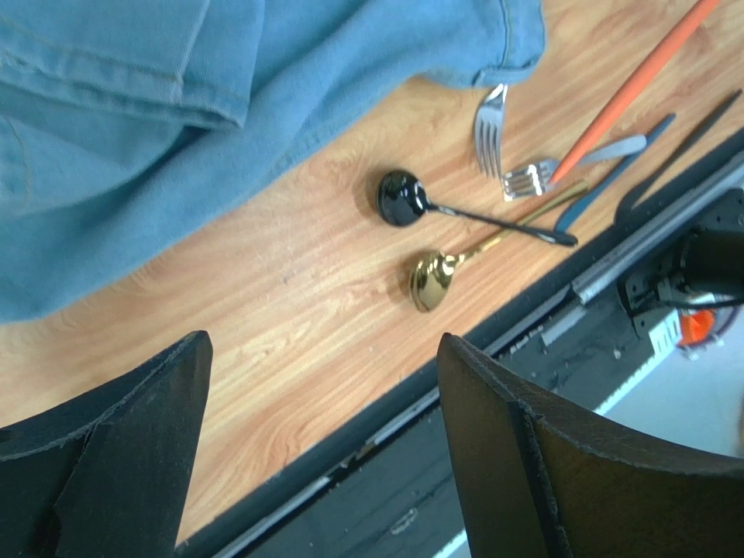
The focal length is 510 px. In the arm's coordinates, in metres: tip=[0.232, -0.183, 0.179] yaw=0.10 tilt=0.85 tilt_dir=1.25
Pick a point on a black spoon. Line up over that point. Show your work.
Black spoon: at (401, 198)
Going straight down, the gripper lands at: (202, 281)
Offset right in the image ≈ 0.126 m
Offset up in the image ≈ 0.053 m
Image right, in the arm's axes = (cos(yaw), sin(yaw)) = (cos(0.10), sin(0.10)) = (0.995, 0.100)
Image up, in the arm's axes = (-sin(yaw), cos(yaw)) = (-0.100, 0.995)
Move = offset right * image right + offset up * image up = 0.126 * (0.995, 0.100) + 0.053 * (-0.100, 0.995) = (0.120, 0.065) m
Goal = tip + move = (0.232, -0.183) + (0.120, 0.065) = (0.352, -0.118) m
Distance to move = sqrt(0.120^2 + 0.065^2) = 0.136 m
Lined up to begin with (within 0.02 m)? 0.136 >= 0.02, so no
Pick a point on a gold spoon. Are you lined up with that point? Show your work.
Gold spoon: at (429, 279)
Going straight down, the gripper lands at: (202, 281)
Offset right in the image ≈ 0.152 m
Offset up in the image ≈ -0.002 m
Image right, in the arm's axes = (cos(yaw), sin(yaw)) = (cos(0.10), sin(0.10)) = (0.995, 0.100)
Image up, in the arm's axes = (-sin(yaw), cos(yaw)) = (-0.100, 0.995)
Move = offset right * image right + offset up * image up = 0.152 * (0.995, 0.100) + (-0.002) * (-0.100, 0.995) = (0.151, 0.013) m
Goal = tip + move = (0.232, -0.183) + (0.151, 0.013) = (0.383, -0.170) m
Distance to move = sqrt(0.151^2 + 0.013^2) = 0.152 m
Lined up (within 0.02 m)? 0.152 >= 0.02, so no
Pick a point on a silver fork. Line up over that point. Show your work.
Silver fork: at (489, 117)
Going straight down, the gripper lands at: (202, 281)
Offset right in the image ≈ 0.214 m
Offset up in the image ≈ 0.117 m
Image right, in the arm's axes = (cos(yaw), sin(yaw)) = (cos(0.10), sin(0.10)) = (0.995, 0.100)
Image up, in the arm's axes = (-sin(yaw), cos(yaw)) = (-0.100, 0.995)
Move = offset right * image right + offset up * image up = 0.214 * (0.995, 0.100) + 0.117 * (-0.100, 0.995) = (0.201, 0.138) m
Goal = tip + move = (0.232, -0.183) + (0.201, 0.138) = (0.433, -0.045) m
Distance to move = sqrt(0.201^2 + 0.138^2) = 0.244 m
Lined up to begin with (within 0.02 m)? 0.244 >= 0.02, so no
